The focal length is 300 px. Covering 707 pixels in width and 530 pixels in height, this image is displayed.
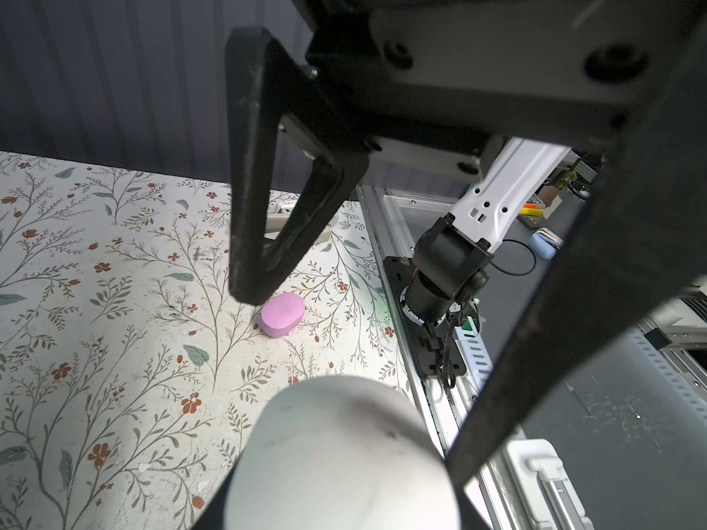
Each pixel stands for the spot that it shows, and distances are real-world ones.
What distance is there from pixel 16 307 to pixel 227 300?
0.698ft

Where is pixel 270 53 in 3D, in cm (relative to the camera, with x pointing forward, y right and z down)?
(7.4, -2.1, -5.1)

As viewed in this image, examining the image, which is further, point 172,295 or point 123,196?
point 123,196

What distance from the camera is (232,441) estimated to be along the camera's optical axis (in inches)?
11.11

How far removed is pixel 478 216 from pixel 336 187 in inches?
10.19

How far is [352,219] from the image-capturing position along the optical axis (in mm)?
570

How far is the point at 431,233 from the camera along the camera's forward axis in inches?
14.02

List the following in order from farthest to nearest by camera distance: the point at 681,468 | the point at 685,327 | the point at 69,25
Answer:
the point at 685,327, the point at 681,468, the point at 69,25

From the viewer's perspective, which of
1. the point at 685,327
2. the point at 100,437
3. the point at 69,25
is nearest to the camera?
the point at 100,437

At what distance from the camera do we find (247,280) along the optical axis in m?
0.097

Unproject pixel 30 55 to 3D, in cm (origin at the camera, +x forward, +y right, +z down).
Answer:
(40.2, -46.8, -28.4)

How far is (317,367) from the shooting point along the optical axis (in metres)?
0.358

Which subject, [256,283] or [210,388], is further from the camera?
[210,388]

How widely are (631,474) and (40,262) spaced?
0.764m

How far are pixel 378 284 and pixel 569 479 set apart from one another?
31.6cm

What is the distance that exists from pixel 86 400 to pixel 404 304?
0.379 m

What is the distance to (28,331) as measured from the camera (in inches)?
11.31

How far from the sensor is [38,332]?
28.9cm

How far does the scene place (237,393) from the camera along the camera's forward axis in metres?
0.311

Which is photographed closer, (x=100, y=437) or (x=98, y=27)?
(x=100, y=437)

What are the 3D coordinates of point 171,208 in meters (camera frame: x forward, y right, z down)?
(0.454, -0.289, -0.084)

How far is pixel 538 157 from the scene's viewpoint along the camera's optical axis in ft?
1.010

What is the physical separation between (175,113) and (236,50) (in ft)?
1.744
